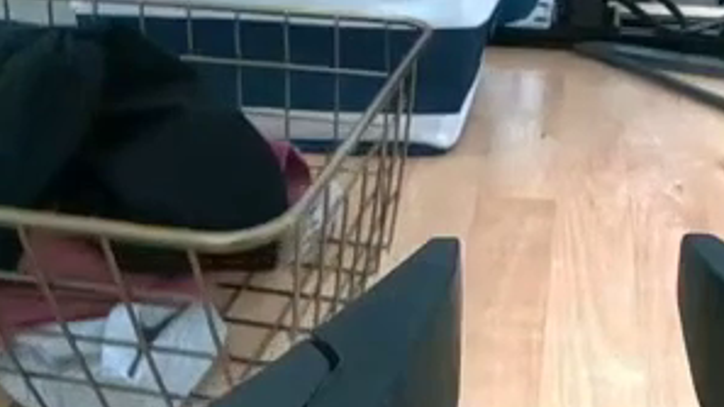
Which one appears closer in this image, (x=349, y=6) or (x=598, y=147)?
(x=349, y=6)

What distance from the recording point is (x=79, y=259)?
33.9 centimetres

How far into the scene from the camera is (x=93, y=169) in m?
0.340

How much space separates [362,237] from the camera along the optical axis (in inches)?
17.86

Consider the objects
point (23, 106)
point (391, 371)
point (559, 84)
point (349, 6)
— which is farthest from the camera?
point (559, 84)

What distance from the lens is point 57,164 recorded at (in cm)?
32.2

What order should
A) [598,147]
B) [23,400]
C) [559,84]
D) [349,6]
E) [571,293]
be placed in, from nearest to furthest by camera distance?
[23,400]
[571,293]
[349,6]
[598,147]
[559,84]

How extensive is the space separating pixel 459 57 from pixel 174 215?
225 mm

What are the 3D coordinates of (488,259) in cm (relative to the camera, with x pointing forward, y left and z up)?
(43.3, -7.0, -3.1)

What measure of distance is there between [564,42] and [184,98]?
0.457 metres

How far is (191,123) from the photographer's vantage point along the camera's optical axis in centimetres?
35.8

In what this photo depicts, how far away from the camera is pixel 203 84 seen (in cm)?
38.6

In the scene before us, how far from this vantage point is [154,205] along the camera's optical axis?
33.6 cm

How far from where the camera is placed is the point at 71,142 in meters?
0.327

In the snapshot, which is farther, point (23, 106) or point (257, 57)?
point (257, 57)

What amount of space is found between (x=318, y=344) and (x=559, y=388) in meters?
0.291

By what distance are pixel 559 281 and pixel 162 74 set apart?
22.2 cm

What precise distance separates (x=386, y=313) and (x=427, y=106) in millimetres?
433

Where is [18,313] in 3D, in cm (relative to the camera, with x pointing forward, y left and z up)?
(34.2, 13.3, -4.2)

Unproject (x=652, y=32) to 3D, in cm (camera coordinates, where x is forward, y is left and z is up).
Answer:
(70.7, -27.4, 16.1)

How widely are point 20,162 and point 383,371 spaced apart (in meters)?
0.270

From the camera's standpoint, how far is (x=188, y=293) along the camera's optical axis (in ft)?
1.162

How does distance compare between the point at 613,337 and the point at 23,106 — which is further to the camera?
the point at 613,337
